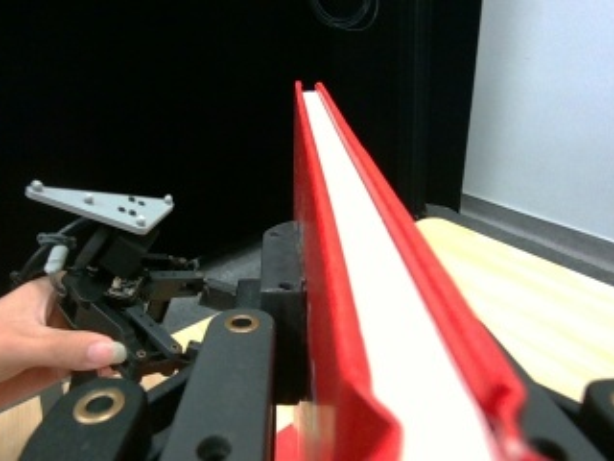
1. How far back from the lens is the surface at 453,148?
1.48 m
2. which is nearer, the surface at 275,177 or the surface at 16,24
the surface at 16,24
3. What's the depth of the surface at 480,68 in this frame?
1.58 m
4. The surface at 0,79 vs the surface at 520,58, which is nearer the lens?
the surface at 0,79
5. Looking at this photo, what's the depth of the surface at 284,302?
0.09 m
